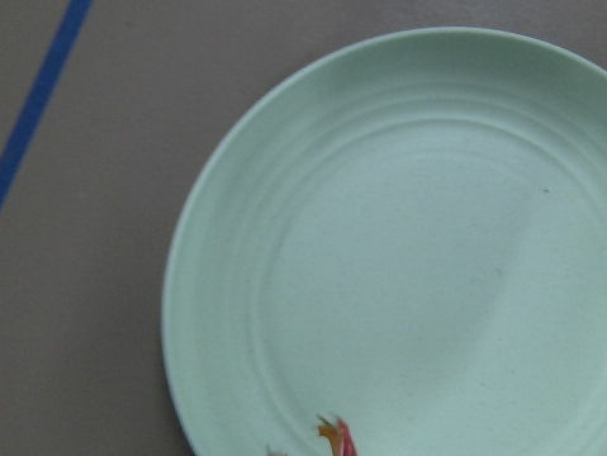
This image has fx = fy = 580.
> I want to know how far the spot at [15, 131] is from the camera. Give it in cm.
27.7 cm
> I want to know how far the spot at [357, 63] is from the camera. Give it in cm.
24.8 cm
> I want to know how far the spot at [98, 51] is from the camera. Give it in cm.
27.8 cm
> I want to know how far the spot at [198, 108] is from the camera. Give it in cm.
27.4 cm
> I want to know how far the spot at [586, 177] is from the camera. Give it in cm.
25.3 cm
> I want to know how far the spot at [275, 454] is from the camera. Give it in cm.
24.4 cm
